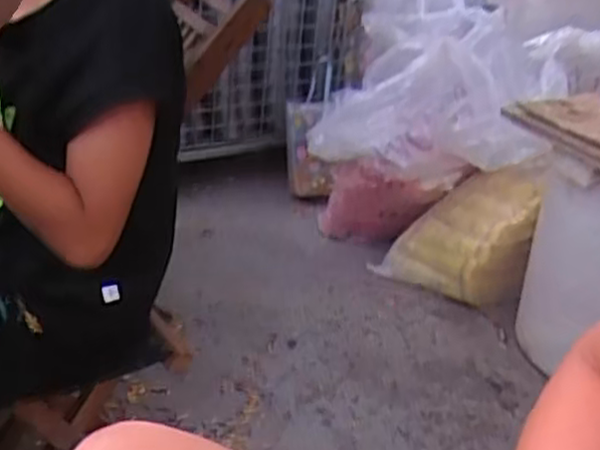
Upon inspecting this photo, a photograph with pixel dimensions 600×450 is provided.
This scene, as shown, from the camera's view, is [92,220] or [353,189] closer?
[92,220]

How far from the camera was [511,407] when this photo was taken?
134.3cm

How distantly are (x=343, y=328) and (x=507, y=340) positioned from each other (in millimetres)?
315

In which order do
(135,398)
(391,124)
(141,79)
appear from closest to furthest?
(141,79), (135,398), (391,124)

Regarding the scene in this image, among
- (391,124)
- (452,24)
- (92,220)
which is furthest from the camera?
(452,24)

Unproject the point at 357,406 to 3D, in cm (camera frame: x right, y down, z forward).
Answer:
(9.5, 30.0, 126.9)

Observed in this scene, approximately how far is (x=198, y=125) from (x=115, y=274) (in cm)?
102.9

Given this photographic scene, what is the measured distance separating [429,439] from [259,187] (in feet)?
2.643

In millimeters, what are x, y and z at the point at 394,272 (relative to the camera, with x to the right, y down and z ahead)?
(196, 98, 1603)

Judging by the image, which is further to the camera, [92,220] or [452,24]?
[452,24]

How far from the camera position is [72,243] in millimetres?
754

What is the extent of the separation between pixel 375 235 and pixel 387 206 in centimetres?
10.1

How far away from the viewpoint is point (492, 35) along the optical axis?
1.632 metres

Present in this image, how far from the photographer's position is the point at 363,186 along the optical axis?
4.933 ft

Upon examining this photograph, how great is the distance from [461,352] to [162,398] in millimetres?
549

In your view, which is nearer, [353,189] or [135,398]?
[135,398]

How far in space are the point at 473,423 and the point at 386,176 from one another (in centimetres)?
49.3

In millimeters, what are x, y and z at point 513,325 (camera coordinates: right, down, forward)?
(416, 195, 1509)

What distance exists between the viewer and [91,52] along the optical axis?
31.72 inches

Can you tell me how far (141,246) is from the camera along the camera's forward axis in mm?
802

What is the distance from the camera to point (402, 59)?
4.957 feet

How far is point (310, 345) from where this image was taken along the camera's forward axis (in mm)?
1375

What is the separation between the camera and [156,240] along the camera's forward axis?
815mm
